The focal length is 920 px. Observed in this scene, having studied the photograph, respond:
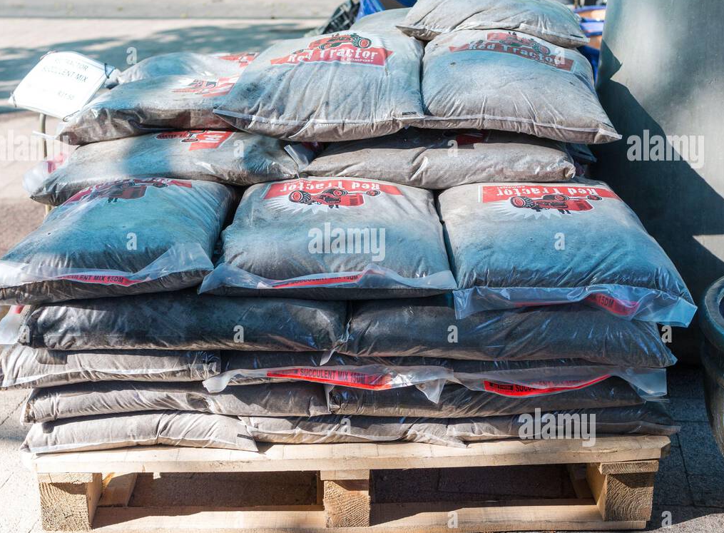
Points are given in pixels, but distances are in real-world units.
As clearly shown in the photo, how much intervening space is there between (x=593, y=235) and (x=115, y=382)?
63.4 inches

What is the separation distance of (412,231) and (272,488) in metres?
1.10

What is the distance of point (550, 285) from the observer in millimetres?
2859

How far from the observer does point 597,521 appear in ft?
10.1

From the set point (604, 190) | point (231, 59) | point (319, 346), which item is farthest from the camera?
point (231, 59)

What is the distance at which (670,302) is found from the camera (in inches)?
114

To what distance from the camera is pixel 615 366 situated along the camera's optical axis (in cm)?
292

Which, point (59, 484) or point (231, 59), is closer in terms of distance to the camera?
point (59, 484)

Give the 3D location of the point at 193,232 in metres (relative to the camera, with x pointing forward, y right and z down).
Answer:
(2.98, -0.54, -0.11)

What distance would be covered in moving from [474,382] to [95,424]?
48.3 inches

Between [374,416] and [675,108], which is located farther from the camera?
[675,108]

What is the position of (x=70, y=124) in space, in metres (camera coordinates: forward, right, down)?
(3.74, -1.19, -0.58)

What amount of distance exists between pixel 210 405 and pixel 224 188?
88 cm

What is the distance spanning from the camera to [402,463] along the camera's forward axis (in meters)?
2.97

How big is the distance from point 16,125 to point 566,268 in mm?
5988

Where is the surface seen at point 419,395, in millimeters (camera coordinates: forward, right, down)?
(2953, 184, 413)

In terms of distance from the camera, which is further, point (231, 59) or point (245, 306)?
point (231, 59)

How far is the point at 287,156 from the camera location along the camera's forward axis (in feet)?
11.5

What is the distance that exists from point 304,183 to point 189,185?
0.41 metres

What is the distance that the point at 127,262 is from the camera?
2805 mm

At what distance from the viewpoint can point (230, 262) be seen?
2871 millimetres

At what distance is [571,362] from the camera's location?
292 cm

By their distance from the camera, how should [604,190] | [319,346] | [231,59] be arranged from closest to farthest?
[319,346] < [604,190] < [231,59]
